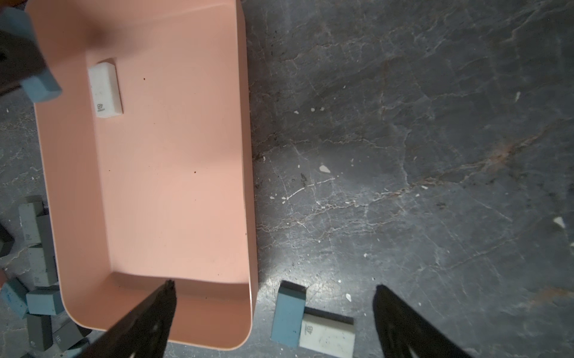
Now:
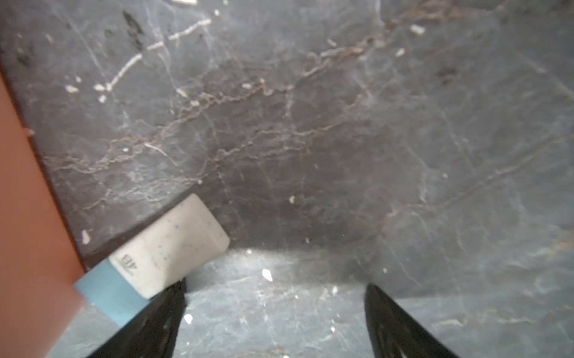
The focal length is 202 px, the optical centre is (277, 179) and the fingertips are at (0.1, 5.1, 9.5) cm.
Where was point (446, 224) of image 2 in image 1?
[454, 279]
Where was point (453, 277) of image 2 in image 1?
[465, 315]
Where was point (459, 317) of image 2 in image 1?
[475, 347]
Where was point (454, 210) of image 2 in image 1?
[457, 271]
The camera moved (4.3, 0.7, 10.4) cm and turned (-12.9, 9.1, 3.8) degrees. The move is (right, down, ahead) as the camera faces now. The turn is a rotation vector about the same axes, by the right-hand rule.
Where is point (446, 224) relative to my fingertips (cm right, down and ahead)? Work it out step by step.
In image 1: (454, 279)
Lens distortion: small
With the camera's turn undone = (454, 279) rotated by (12.9, -9.1, -3.8) degrees = (398, 211)
Parallax in x = 398 - 446 = -48 px
Pixels from centre = 398 - 277 = 121 px
Depth = (focal length × move right - pixels from centre × move ahead) / parallax = (202 × 4.3 - 121 × 10.4) / (-48) = (868.6 - 1258.4) / (-48) = -389.8 / (-48) = 8.1 cm
Right of the camera = (x - centre x) × depth / focal length = (446 - 277) × 8.1 / 202 = 6.8 cm
Down from the camera = (y - centre y) × depth / focal length = (224 - 179) × 8.1 / 202 = 1.8 cm
From the fingertips = (right, down, depth) - fingertips = (6.8, 1.8, 8.1) - (0.1, 5.1, 9.5) = (6.7, -3.3, -1.4) cm
Between the fingers? no
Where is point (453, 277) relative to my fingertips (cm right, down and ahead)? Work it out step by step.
In image 1: (465, 315)
Lens distortion: small
With the camera's turn undone = (465, 315) rotated by (12.9, -9.1, -3.8) degrees = (403, 237)
Parallax in x = 403 - 453 = -50 px
Pixels from centre = 403 - 277 = 126 px
Depth = (focal length × move right - pixels from centre × move ahead) / parallax = (202 × 4.3 - 126 × 10.4) / (-50) = (868.6 - 1310.4) / (-50) = -441.8 / (-50) = 8.8 cm
Right of the camera ≈ 7.8 cm
Down from the camera ≈ 4.0 cm
From the fingertips = (right, down, depth) - fingertips = (7.8, 4.0, 8.8) - (0.1, 5.1, 9.5) = (7.7, -1.1, -0.7) cm
Between the fingers? no
